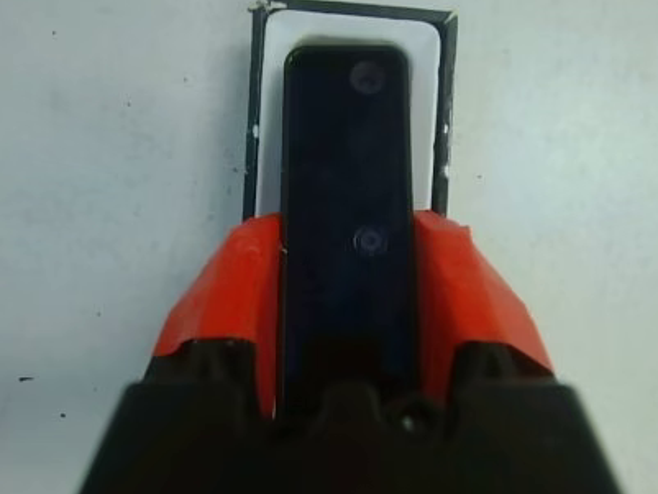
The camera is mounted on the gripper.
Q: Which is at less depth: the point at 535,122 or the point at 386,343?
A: the point at 386,343
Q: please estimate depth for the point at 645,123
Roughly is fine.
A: approximately 14 cm
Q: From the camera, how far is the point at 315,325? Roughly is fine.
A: approximately 10 cm
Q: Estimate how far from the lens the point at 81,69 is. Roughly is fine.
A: approximately 14 cm
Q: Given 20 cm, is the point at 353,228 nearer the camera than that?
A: yes
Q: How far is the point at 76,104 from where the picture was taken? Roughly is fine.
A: approximately 14 cm
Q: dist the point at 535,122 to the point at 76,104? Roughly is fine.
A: approximately 13 cm
